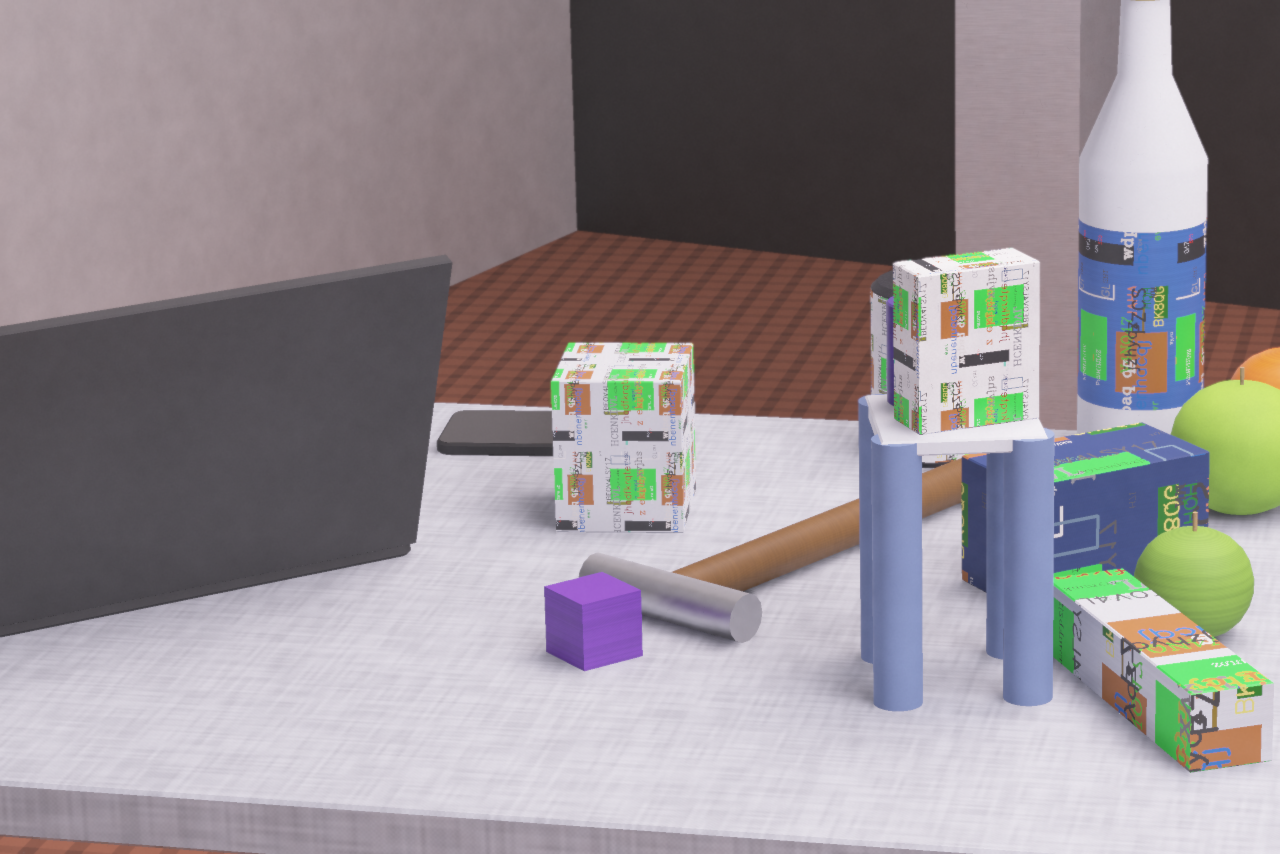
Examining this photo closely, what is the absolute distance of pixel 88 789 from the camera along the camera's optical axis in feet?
5.97

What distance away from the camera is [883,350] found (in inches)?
89.07

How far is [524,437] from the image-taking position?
2327mm

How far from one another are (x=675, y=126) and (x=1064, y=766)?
14.259ft

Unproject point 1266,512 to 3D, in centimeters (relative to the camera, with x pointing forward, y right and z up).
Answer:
(217.4, 36.5, -5.0)

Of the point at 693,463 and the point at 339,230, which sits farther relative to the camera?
the point at 339,230

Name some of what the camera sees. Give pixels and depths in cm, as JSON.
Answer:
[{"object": "laptop", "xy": [215, 440], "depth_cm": 202.2}, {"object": "box", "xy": [966, 340], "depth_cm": 185.4}]

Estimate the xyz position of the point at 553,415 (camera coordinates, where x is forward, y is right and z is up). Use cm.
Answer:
(215.2, -5.0, 0.7)

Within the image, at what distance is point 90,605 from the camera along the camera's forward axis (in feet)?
6.71

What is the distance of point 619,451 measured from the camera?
215.5cm

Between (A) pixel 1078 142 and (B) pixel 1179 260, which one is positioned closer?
(B) pixel 1179 260

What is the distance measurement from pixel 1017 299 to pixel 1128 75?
0.39 m

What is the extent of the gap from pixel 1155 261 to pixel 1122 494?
0.23m

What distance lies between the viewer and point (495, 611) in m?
2.05

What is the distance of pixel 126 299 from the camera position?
5.19 metres

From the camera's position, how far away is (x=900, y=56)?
586.6 centimetres

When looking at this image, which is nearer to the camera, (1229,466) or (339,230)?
(1229,466)

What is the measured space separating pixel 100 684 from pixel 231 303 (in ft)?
0.69
